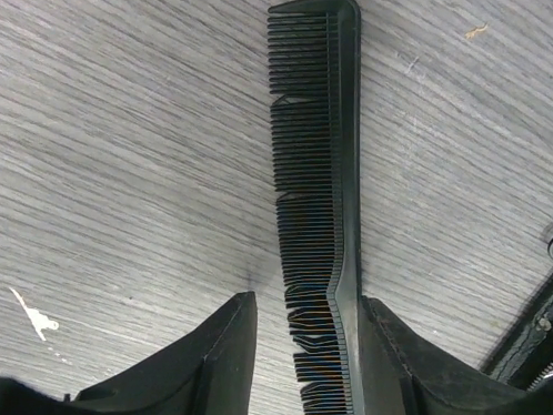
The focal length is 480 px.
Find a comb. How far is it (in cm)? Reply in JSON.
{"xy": [330, 203], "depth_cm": 13.4}
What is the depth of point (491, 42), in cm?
11.3
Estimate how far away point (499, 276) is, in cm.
15.6
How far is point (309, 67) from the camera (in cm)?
11.3
